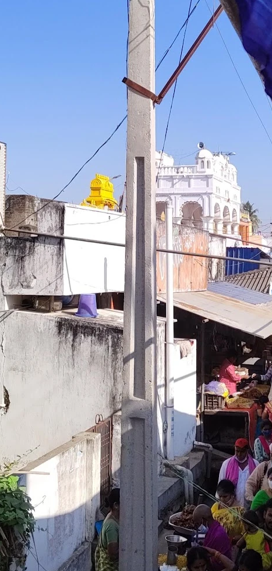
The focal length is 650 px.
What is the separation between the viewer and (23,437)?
36.7ft

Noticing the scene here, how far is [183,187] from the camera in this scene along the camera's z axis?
39834mm

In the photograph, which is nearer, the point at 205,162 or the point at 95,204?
the point at 95,204

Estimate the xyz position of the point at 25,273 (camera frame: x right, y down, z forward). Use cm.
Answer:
(-191, -22, 1155)

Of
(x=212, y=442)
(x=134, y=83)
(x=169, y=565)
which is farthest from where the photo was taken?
(x=212, y=442)

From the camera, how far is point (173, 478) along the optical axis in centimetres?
959

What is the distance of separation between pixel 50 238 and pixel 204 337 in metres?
4.94

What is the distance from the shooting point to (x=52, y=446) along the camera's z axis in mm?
10720

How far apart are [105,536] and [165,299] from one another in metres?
6.74

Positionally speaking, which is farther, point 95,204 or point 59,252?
point 95,204

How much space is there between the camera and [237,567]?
201 inches

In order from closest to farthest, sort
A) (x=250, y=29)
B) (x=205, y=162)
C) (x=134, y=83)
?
(x=250, y=29) → (x=134, y=83) → (x=205, y=162)

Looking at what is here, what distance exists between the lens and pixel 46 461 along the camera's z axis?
21.7 feet

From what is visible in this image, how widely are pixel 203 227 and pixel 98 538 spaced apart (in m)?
25.1

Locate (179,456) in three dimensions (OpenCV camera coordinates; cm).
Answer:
(70, 269, 1075)

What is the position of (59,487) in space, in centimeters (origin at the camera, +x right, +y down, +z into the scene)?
(-75, 200, 688)

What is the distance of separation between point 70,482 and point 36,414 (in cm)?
391

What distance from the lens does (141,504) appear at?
18.1 ft

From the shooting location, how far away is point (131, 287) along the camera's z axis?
5.54m

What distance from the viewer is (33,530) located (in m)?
5.76

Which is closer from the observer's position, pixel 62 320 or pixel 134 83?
pixel 134 83

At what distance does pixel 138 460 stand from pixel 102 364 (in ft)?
14.4

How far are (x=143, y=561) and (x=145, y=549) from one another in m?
0.09
